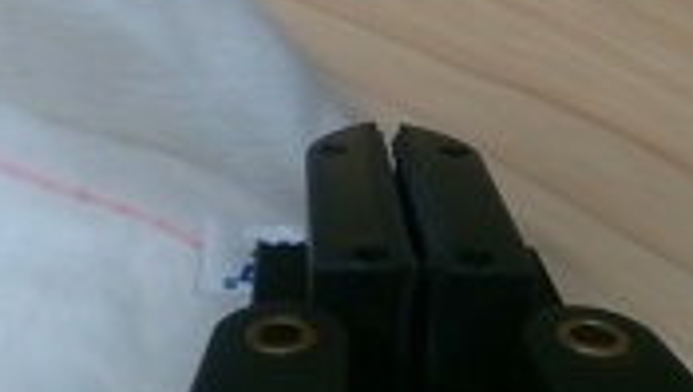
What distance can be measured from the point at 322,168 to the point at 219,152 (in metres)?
0.027

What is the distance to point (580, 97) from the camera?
0.141 meters

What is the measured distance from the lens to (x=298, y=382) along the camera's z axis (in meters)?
0.068

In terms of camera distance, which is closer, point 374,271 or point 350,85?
point 374,271

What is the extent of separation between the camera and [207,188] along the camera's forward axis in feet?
0.387

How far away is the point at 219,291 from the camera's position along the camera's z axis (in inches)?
4.32

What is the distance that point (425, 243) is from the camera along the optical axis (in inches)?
3.26

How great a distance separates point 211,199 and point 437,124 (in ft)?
0.134

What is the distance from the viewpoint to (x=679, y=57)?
145 mm

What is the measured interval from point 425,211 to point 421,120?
2.09 inches

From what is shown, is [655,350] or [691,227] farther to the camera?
[691,227]

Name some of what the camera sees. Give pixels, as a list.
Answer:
- small label [243, 263]

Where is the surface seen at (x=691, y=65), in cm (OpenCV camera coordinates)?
(5.7, -2.2, 14.4)

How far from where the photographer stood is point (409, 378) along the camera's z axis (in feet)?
0.270

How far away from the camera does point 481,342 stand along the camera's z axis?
78mm

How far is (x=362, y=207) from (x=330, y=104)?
0.048 metres

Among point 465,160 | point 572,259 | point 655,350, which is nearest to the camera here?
point 655,350

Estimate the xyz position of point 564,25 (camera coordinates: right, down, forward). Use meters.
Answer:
(0.037, -0.029, 0.147)
